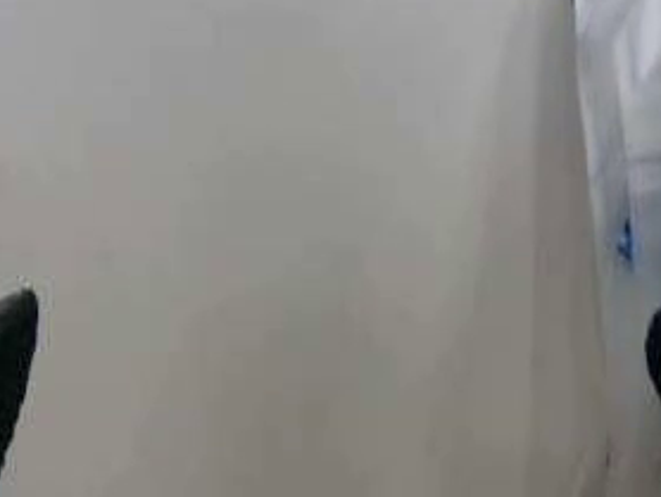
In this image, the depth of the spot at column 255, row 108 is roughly 0.432 m.
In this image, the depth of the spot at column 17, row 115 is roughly 0.415 m.
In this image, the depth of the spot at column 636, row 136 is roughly 0.384 m.
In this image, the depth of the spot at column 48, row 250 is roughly 0.427 m.
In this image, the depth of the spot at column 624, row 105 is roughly 0.385 m.
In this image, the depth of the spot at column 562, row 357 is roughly 0.476 m.
